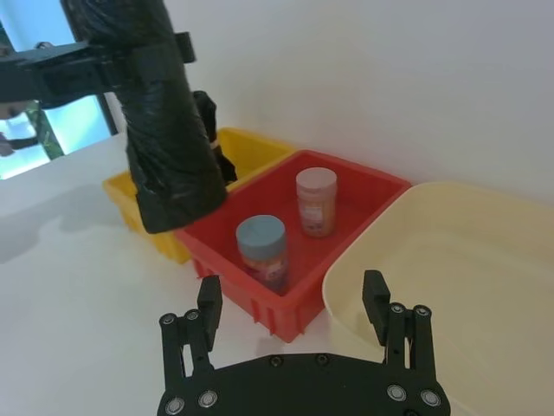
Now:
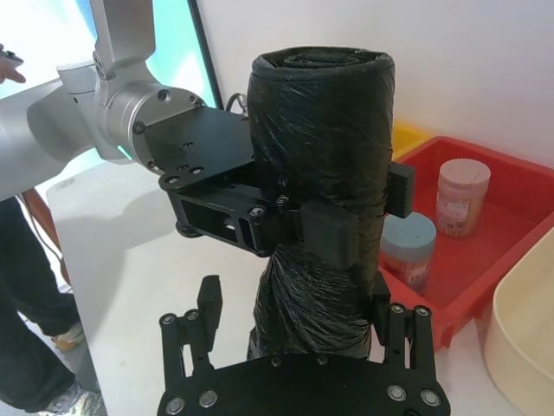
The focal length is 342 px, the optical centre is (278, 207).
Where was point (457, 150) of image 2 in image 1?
[315, 161]
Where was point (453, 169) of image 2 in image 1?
[306, 176]
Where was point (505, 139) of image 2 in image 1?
[352, 149]
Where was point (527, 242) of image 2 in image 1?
[358, 232]
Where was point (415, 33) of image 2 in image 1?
[272, 60]
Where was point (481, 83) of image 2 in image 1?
[328, 103]
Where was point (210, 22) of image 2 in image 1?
hidden
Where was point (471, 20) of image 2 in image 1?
[312, 50]
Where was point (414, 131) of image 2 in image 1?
[282, 146]
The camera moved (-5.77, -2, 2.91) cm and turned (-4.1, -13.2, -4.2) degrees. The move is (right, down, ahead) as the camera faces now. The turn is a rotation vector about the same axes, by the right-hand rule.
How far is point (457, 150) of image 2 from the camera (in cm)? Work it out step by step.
Match in image 1: (315, 161)
Lens distortion: small
Without the rotation = (315, 161) rotated by (4.1, 13.2, 4.2) degrees = (404, 139)
Shift in x = 404 − 457 = -53 px
Pixels from centre = 404 − 278 = 126 px
Depth = (focal length × move right − pixels from centre × move ahead) / shift = (342 × (-5.77) − 126 × 2.91) / (-53) = (-1973.34 − 366.66) / (-53) = -2340 / (-53) = 44.2 cm
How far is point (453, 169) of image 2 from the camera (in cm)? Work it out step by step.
Match in image 1: (306, 176)
Lens distortion: small
Without the rotation = (306, 176) rotated by (4.1, 13.2, 4.2) degrees = (392, 154)
Shift in x = 392 − 453 = -61 px
Pixels from centre = 392 − 278 = 114 px
Depth = (focal length × move right − pixels from centre × move ahead) / shift = (342 × (-5.77) − 114 × 2.91) / (-61) = (-1973.34 − 331.74) / (-61) = -2305.08 / (-61) = 37.8 cm
